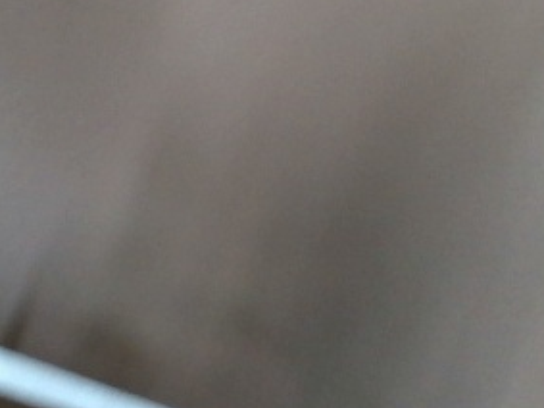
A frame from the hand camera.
[request] What's the distance to the point at (245, 39) from the camera position?
A. 234 mm B. 435 mm
[reply] B
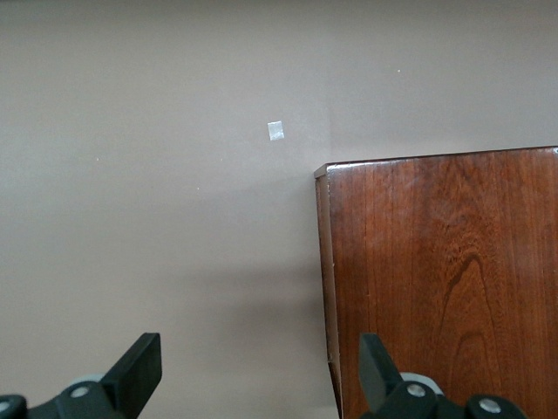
[request] What's the distance to the point at (491, 375) from the camera position?
A. 623 mm B. 384 mm
[reply] B
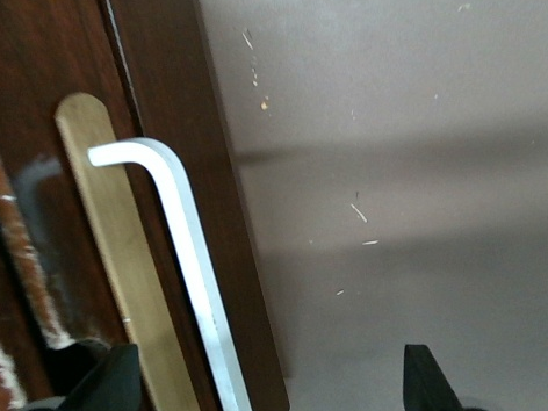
[request] What's the distance to the point at (124, 115) from the camera position?
A. 81 mm B. 129 mm C. 50 mm D. 208 mm
[reply] D
